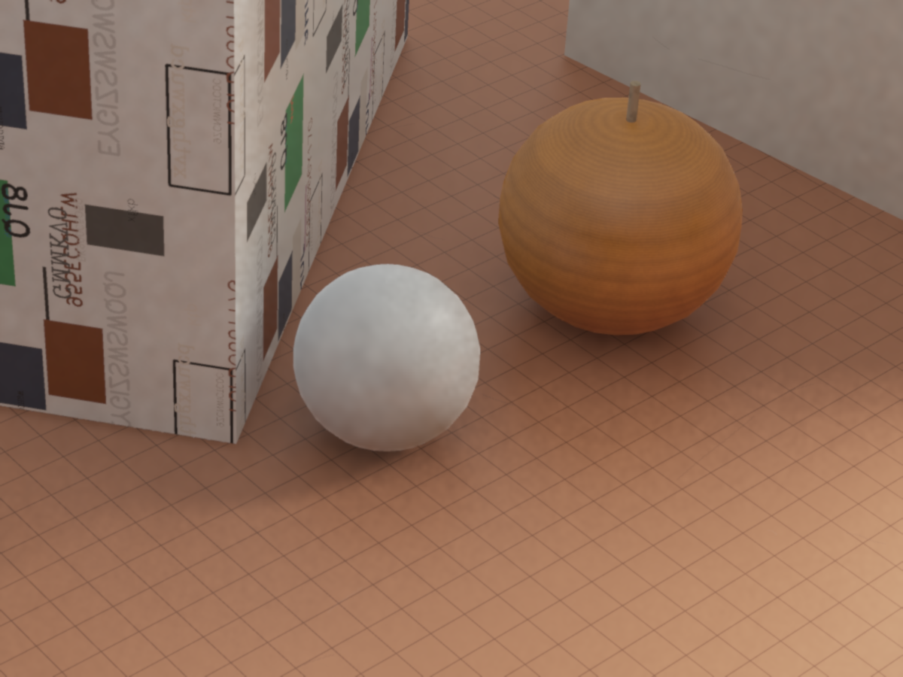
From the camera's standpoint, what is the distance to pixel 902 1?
585 millimetres

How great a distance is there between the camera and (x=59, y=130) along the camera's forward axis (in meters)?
0.481

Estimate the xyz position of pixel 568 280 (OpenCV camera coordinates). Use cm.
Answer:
(2.8, -1.4, 53.9)

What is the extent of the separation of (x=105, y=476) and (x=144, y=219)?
6.3cm

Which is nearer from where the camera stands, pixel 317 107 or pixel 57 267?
pixel 57 267

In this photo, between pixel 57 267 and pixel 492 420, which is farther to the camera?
pixel 492 420

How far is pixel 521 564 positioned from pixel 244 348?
81mm

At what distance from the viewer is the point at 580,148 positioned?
21.16 inches

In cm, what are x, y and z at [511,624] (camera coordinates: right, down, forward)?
(1.3, 6.1, 48.1)

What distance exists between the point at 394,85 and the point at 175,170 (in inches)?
7.34

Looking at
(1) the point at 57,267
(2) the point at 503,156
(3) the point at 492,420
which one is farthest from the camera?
(2) the point at 503,156

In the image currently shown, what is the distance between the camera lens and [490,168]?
0.625m

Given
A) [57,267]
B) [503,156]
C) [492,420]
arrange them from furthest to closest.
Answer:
[503,156] > [492,420] > [57,267]

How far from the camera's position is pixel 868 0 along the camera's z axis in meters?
0.593

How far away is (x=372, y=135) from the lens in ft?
2.088

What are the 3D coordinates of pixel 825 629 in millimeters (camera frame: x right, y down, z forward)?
(80, 62, 485)

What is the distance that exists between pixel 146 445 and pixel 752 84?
0.212 m

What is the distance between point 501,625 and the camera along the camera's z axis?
481 millimetres

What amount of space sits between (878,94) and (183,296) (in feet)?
0.685

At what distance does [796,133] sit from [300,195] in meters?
0.154

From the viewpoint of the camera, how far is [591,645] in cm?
47.8

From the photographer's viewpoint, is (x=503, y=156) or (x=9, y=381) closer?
(x=9, y=381)

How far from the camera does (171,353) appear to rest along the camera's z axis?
0.511 meters
